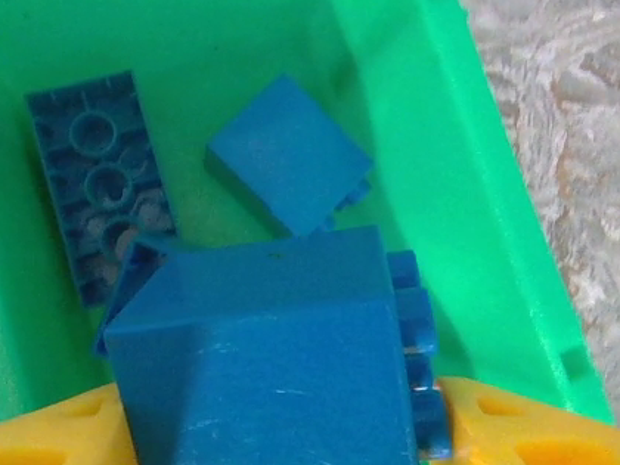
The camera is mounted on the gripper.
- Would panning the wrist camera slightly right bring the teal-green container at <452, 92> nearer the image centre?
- Yes
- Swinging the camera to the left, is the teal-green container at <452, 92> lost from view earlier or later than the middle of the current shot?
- Earlier
